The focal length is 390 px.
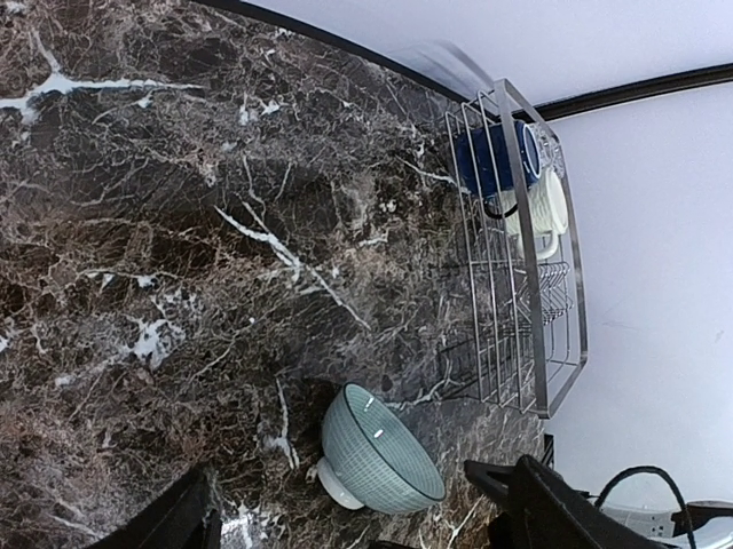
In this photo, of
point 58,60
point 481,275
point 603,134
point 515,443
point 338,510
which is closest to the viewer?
point 58,60

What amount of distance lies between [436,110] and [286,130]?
0.929 ft

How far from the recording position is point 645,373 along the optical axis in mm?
652

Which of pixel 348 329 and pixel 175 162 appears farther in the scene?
pixel 348 329

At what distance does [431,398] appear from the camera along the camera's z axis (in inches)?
16.07

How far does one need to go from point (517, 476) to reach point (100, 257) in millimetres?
214

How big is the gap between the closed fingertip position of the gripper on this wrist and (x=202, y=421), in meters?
0.162

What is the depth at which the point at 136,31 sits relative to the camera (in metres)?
0.198

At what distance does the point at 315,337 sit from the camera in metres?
0.295

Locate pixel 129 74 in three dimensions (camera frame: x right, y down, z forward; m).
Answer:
(-0.143, -0.126, 0.197)

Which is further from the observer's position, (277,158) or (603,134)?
(603,134)

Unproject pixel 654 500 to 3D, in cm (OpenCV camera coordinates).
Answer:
(68.8, 52.0, 62.2)

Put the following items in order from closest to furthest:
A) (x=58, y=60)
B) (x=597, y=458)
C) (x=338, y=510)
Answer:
(x=58, y=60), (x=338, y=510), (x=597, y=458)

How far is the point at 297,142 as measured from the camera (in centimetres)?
30.1

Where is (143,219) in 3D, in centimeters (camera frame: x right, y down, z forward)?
(-12.4, -3.3, 20.4)

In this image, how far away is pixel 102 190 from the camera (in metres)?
0.185

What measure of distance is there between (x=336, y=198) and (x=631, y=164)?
65.6 centimetres

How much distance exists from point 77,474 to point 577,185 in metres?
0.873

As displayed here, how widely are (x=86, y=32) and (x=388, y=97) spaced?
31.7cm

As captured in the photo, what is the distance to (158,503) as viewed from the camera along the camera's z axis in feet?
0.222

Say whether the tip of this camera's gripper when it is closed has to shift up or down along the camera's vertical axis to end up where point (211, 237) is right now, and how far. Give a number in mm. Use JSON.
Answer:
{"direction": "up", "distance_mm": 78}

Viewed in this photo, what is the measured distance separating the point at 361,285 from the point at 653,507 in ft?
3.001

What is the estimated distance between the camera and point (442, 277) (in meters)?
0.448

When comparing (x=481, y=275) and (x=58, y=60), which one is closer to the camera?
(x=58, y=60)

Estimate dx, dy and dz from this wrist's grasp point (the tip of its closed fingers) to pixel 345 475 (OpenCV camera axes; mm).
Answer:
(-10, 81, 151)

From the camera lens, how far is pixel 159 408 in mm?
198

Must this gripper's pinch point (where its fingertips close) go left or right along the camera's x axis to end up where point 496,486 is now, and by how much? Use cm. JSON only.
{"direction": "right", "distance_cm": 7.9}
